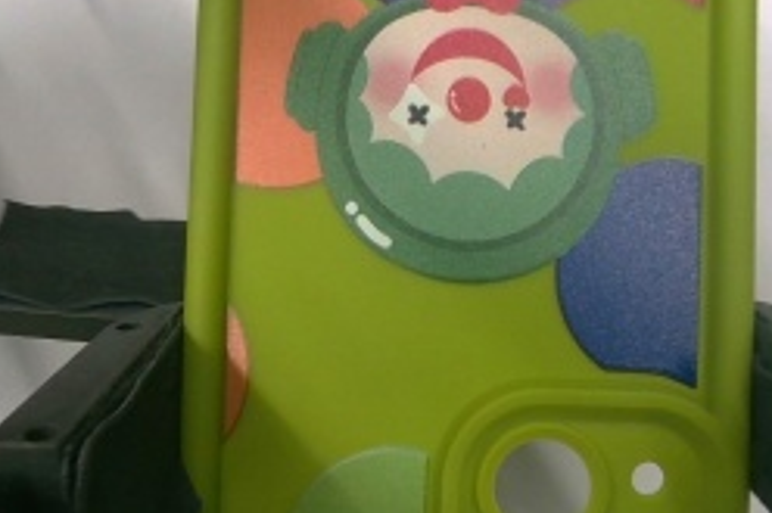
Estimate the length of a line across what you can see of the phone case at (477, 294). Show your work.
Actual span ≈ 6.8 cm
Opposite edges: (187, 291), (751, 297)
Span in the image = √((751 - 187)² + (297 - 291)²) = 564 px
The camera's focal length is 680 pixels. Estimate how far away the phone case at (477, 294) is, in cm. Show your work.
Distance from the camera = focal length · actual span / span in the image = 680 · 6.8 / 564 = 8.2 cm
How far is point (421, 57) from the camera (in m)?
0.08
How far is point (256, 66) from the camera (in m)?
0.08
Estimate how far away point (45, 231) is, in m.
0.12
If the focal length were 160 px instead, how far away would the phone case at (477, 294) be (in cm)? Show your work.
Distance from the camera = focal length · actual span / span in the image = 160 · 6.8 / 564 = 1.9 cm
